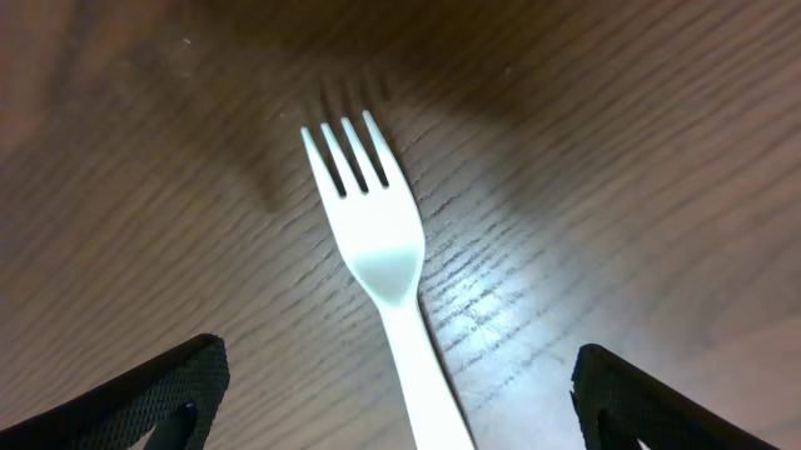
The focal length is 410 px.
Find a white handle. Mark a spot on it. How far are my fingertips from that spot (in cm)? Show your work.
Where the fingertips would meet: pixel (395, 372), depth ≈ 9.5 cm
White handle: pixel (434, 418), depth ≈ 15.0 cm
Ahead = object depth - fingertip depth = 15.0 - 9.5 = 5.5 cm
Right of the fingertips ≈ 1.4 cm
Down from the fingertips ≈ 3.8 cm
Distance = √(ahead² + right² + down²) = √(5.5² + 1.4² + 3.8²) = 6.8 cm
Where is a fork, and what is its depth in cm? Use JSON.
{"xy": [373, 216], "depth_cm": 11.7}
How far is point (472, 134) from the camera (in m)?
0.109
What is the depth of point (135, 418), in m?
0.064
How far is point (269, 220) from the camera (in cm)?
12.2
